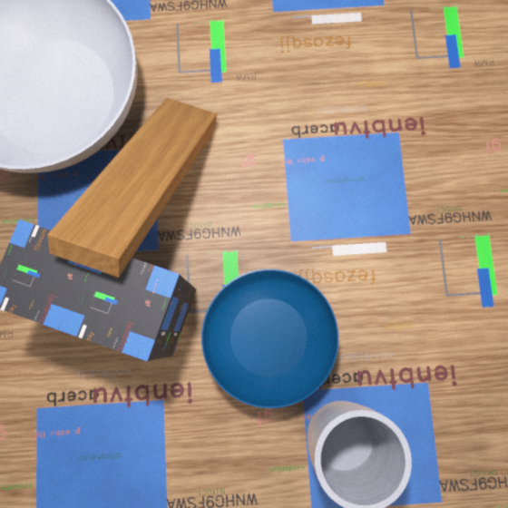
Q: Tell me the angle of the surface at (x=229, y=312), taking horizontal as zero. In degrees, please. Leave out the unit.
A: 38
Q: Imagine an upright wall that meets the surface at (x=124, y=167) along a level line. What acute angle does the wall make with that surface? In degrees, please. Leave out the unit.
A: 54
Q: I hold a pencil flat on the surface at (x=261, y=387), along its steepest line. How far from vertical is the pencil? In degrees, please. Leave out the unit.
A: 49
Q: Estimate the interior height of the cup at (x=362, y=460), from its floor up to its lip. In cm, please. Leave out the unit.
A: 7
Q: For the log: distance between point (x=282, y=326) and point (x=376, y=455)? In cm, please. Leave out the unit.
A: 12
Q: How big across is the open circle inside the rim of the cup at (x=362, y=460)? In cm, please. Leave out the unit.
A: 5
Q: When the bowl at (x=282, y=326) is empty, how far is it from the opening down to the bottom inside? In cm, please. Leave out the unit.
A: 3
